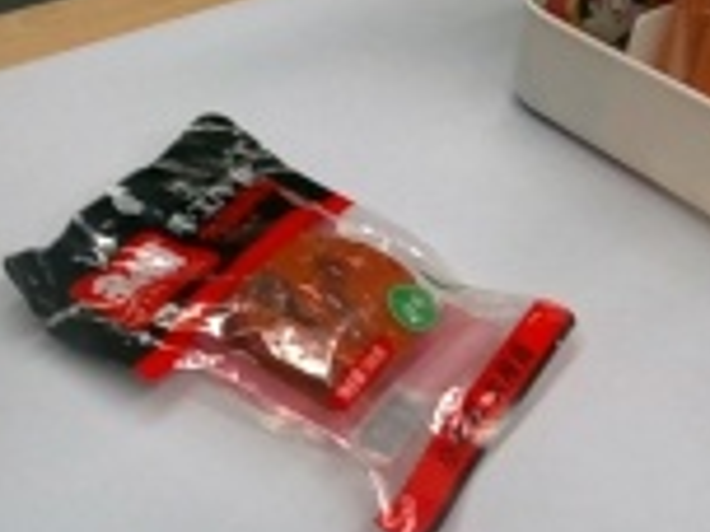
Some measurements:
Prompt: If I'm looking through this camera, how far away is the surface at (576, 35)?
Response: Roughly 40.0 cm

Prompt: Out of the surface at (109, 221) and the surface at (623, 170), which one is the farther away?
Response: The surface at (623, 170)

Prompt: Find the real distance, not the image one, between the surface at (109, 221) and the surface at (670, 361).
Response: Roughly 19.3 cm

